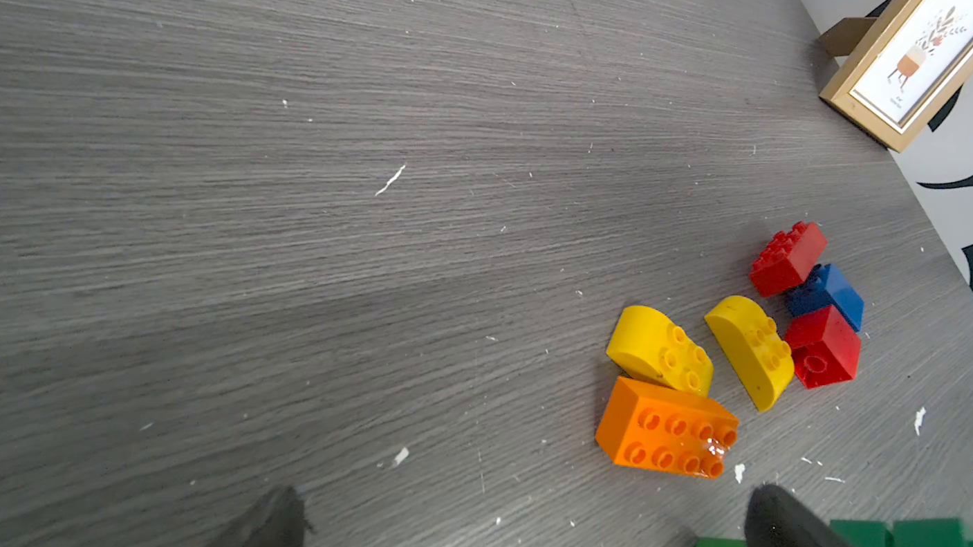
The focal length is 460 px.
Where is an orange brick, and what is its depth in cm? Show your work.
Position in the image: (668, 431)
Edge pixels: (604, 416), (730, 447)
Span in the image = sqrt((730 - 604)^2 + (447 - 416)^2) = 130 px
Actual span: about 6.4 cm
Depth = focal length * actual span / span in the image = 460 * 6.4 / 130 = 22.6 cm
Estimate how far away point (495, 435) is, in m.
0.199
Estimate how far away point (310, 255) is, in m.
0.191
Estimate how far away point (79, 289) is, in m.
0.150
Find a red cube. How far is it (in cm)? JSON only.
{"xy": [820, 336], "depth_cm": 30.0}
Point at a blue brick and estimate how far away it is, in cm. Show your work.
Position in the image: (825, 290)
Edge pixels: (798, 287), (863, 302)
Span in the image = sqrt((863 - 798)^2 + (302 - 287)^2) = 67 px
Actual span: about 4.8 cm
Depth = focal length * actual span / span in the image = 460 * 4.8 / 67 = 33.0 cm
